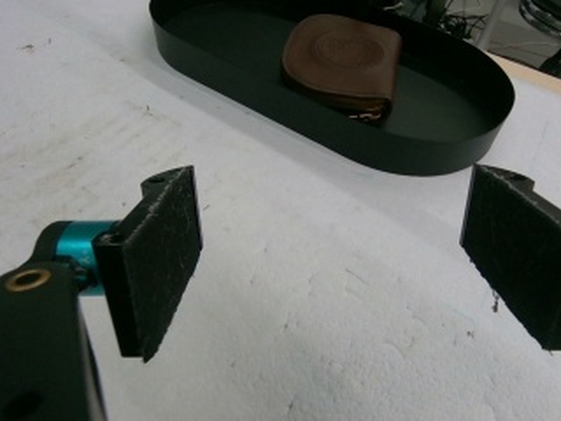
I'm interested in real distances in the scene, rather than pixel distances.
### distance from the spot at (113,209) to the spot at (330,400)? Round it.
~15 cm.

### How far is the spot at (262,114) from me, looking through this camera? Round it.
~27 cm.

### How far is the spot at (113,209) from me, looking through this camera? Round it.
~21 cm.

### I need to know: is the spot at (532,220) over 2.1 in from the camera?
Yes.

